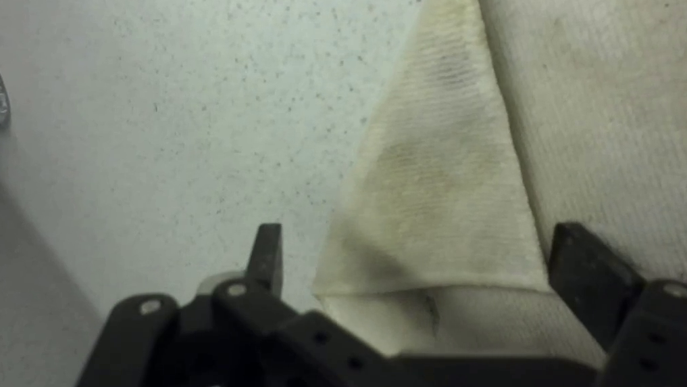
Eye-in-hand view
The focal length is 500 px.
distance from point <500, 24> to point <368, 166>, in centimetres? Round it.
about 7cm
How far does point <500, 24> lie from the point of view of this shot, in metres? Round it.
about 0.15m
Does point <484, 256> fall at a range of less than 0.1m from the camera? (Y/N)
N
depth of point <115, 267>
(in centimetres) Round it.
about 38cm
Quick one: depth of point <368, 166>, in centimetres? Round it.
about 19cm
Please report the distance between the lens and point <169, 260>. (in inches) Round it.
about 13in
